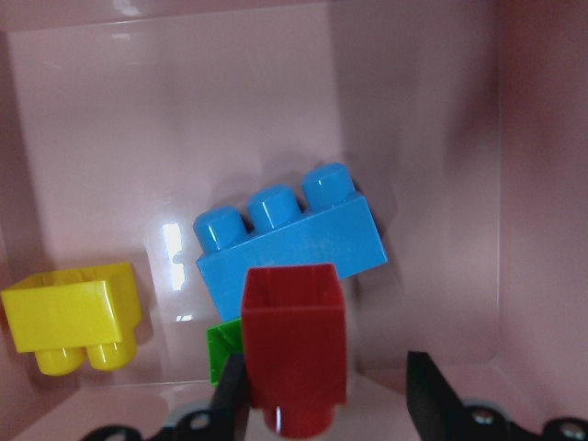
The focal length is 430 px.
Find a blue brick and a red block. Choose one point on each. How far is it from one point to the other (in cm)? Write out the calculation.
Blue brick: pixel (335, 231), depth ≈ 22.2 cm
Red block: pixel (299, 291), depth ≈ 16.2 cm
Gap across the image ≈ 2.9 cm
Depth gap = 22.2 − 16.2 = 6.0 cm
Distance = √(gap across the image² + depth gap²) = √(2.9² + 6.0²) = 6.7 cm
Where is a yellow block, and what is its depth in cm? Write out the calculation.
Location: (68, 314)
Opposite edges: (67, 270), (78, 367)
Span in the image = √((78 − 67)² + (367 − 270)²) = 98 px
True span ≈ 5.7 cm
Depth = focal length × true span ÷ span in the image = 430 × 5.7 ÷ 98 = 25.0 cm
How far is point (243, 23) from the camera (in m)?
0.236
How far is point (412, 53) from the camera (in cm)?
23.7
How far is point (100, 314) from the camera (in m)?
0.235
